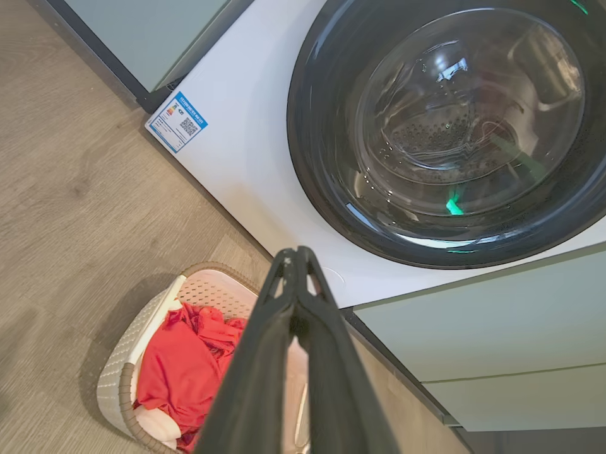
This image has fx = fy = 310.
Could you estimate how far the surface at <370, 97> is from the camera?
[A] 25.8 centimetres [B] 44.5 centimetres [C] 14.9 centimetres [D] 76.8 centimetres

B

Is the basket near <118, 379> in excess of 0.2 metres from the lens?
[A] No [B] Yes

B

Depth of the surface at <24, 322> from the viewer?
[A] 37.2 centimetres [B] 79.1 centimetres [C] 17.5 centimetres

A

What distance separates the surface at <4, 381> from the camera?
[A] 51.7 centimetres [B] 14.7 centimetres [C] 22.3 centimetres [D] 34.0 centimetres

D

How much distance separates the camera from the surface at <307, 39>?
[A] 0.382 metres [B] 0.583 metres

A

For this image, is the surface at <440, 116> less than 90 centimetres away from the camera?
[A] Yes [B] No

A

